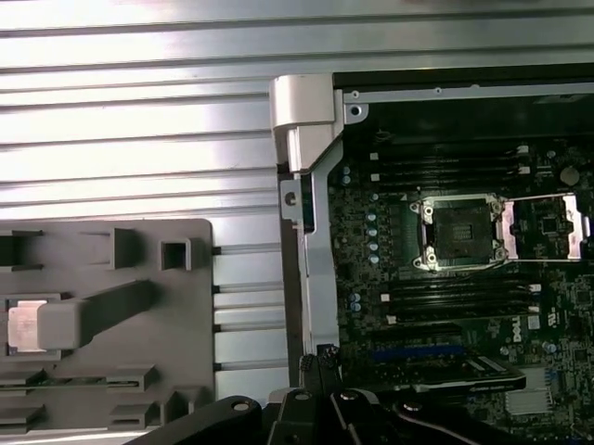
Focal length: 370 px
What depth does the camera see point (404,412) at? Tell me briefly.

Around 4.1 inches.

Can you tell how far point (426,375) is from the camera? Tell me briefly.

The depth is 12.1 inches.

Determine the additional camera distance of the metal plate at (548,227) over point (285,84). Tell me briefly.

The metal plate at (548,227) is 6.1 inches farther back.

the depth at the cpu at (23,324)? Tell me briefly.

Around 13.9 inches.

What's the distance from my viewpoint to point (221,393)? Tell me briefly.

Roughly 14.8 inches.

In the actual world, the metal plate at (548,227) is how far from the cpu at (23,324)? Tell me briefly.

My estimate is 20.8 inches.

